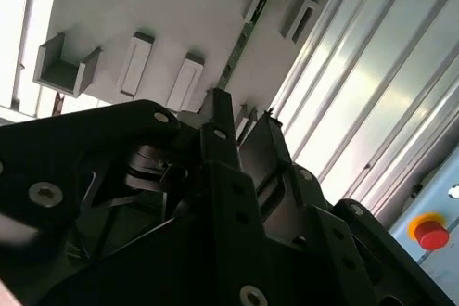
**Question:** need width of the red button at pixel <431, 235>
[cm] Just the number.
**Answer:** 3.0

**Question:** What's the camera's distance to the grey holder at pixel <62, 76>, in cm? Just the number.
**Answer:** 31.3

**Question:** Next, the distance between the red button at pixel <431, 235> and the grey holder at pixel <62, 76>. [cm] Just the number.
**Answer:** 37.4

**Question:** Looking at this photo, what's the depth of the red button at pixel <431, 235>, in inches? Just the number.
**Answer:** 13.9

